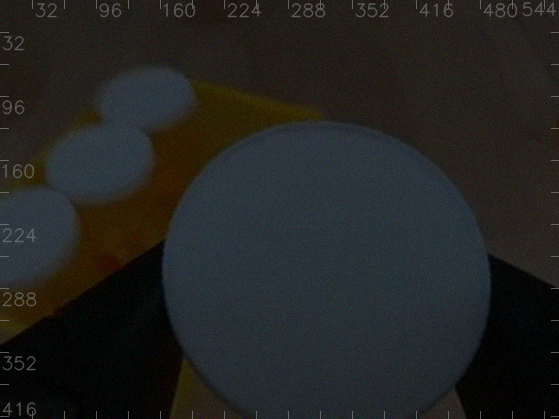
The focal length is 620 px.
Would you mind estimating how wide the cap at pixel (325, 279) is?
43mm
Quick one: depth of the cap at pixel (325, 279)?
81mm
